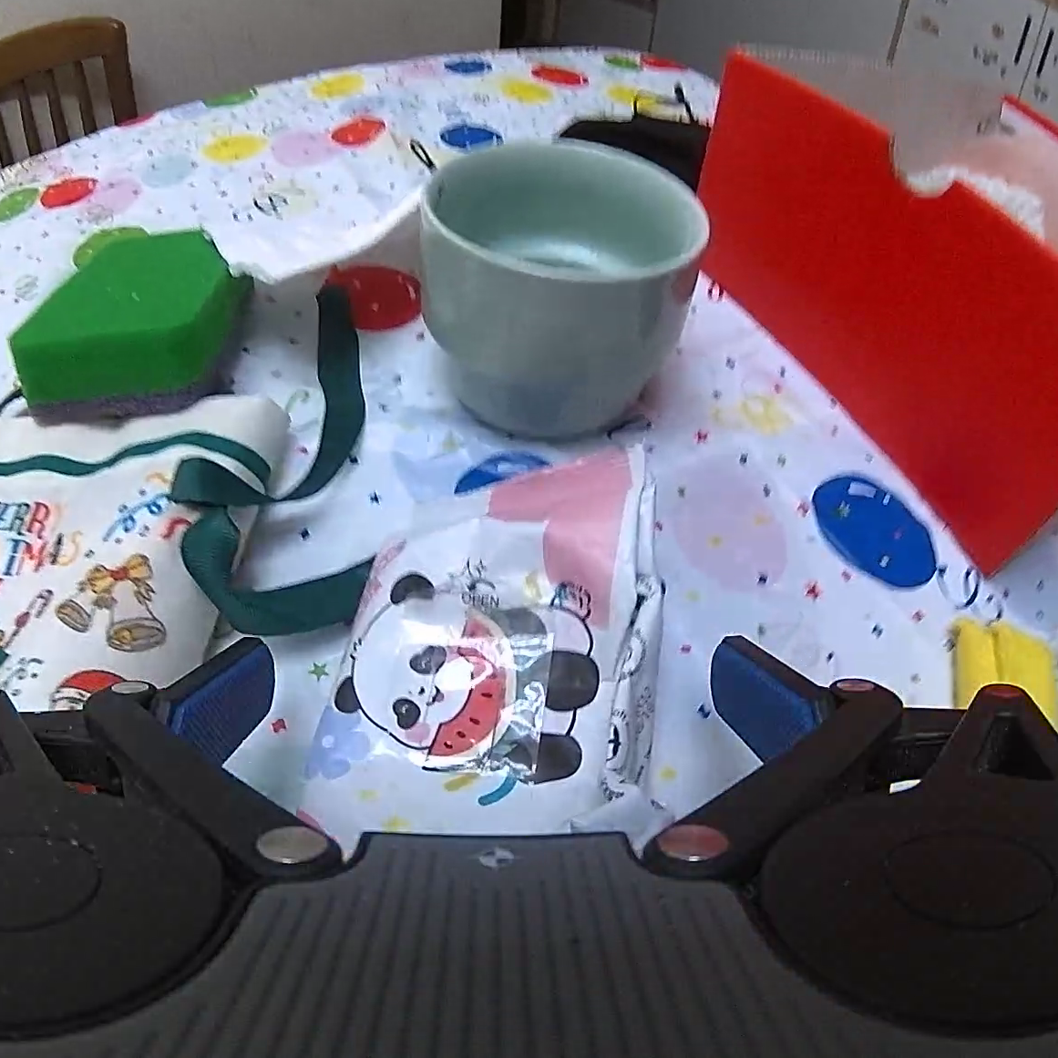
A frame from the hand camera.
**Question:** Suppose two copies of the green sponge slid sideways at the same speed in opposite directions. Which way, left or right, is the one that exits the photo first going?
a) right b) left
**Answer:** b

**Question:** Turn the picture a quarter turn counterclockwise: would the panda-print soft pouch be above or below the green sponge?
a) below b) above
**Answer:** b

